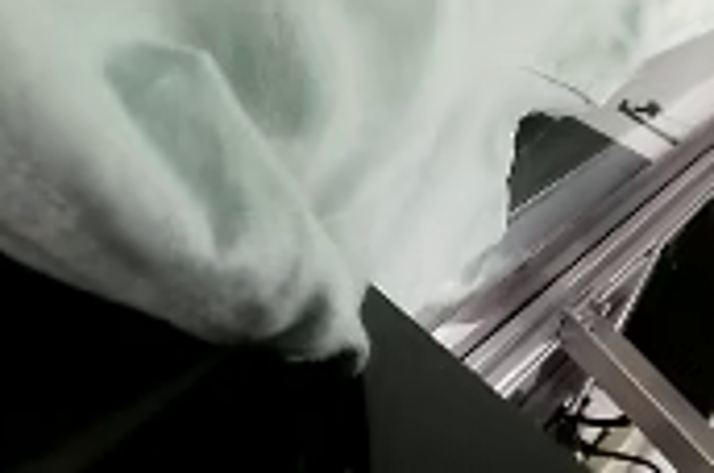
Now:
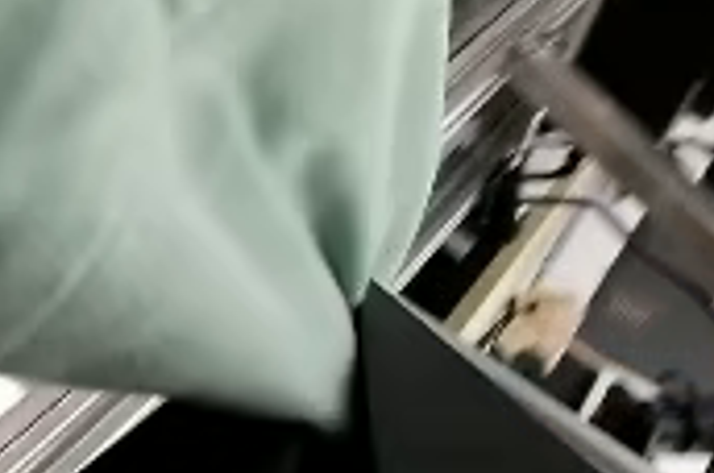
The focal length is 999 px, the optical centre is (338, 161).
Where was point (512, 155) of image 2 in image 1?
[571, 403]
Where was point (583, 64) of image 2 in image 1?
[637, 323]
